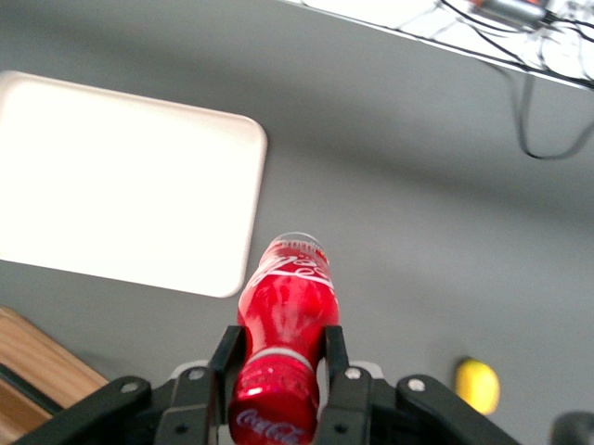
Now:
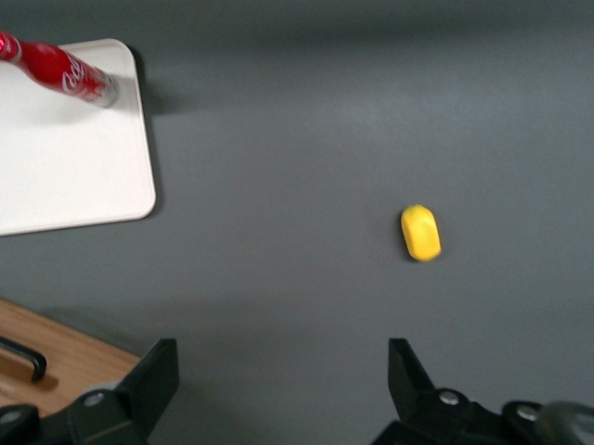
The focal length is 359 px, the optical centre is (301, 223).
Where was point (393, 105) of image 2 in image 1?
[481, 264]
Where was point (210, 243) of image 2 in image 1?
hidden
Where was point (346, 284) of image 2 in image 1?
hidden
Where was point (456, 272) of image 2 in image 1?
hidden
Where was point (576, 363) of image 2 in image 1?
out of view
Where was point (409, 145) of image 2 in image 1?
[482, 303]
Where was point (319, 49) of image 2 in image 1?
[434, 193]
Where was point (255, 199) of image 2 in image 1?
hidden
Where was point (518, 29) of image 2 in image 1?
out of view
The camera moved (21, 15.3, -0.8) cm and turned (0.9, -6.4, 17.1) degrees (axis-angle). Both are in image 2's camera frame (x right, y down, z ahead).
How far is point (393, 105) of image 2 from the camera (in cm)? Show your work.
Same point in image 1: (481, 264)
Lens distortion: small
Corrected for the turn = (481, 264) rotated by (-0.9, 6.4, -17.1) degrees = (539, 208)
Parallax in x = 539 - 393 = 146 px
Pixels from centre = 539 - 301 = 238 px
Depth = (focal length * move right - pixels from centre * move ahead) / parallax = (359 * 21 - 238 * (-0.8)) / 146 = (7539 - (-190.4)) / 146 = 7729.4 / 146 = 52.9 cm
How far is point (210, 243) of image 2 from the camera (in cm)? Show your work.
Same point in image 1: hidden, so can't triangulate
Estimated depth ~ 55.3 cm
